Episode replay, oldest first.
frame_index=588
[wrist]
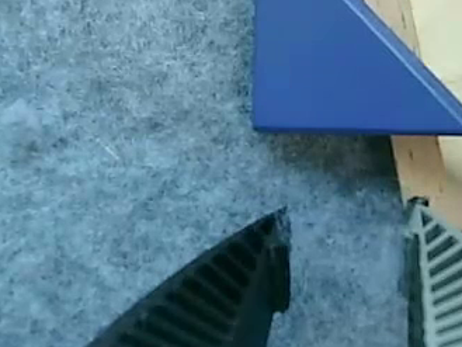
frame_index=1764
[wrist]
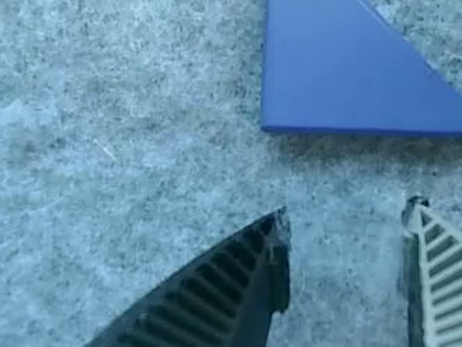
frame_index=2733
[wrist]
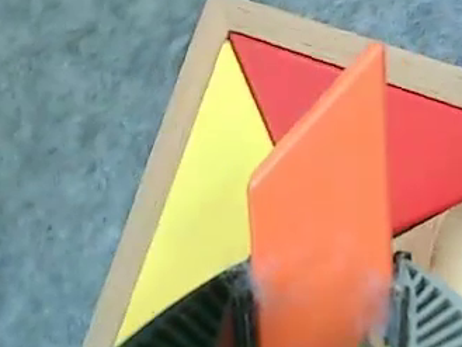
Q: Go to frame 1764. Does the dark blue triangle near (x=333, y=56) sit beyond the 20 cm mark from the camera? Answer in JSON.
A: {"answer": false}
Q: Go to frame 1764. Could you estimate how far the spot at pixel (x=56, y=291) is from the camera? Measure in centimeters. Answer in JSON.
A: {"answer_cm": 15}
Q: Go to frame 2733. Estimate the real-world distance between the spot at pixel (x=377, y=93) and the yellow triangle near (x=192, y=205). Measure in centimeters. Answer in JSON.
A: {"answer_cm": 9}
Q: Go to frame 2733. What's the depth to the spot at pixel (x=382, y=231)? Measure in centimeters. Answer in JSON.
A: {"answer_cm": 11}
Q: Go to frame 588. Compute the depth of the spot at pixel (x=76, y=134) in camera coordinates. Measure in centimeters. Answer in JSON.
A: {"answer_cm": 15}
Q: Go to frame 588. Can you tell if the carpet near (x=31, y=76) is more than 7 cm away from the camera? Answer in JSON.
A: {"answer": true}
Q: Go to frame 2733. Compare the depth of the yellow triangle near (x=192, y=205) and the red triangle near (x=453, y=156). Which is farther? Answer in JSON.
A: {"answer": "yellow triangle"}
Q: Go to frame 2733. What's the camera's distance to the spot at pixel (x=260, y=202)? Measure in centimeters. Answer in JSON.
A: {"answer_cm": 11}
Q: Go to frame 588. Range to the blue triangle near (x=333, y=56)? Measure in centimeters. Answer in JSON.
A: {"answer_cm": 12}
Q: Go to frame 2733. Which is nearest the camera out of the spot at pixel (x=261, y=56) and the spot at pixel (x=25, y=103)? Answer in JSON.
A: {"answer": "spot at pixel (x=261, y=56)"}
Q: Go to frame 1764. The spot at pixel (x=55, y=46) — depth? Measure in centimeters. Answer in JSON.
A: {"answer_cm": 15}
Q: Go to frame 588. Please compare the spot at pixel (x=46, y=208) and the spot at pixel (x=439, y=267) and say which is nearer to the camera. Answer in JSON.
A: {"answer": "spot at pixel (x=439, y=267)"}
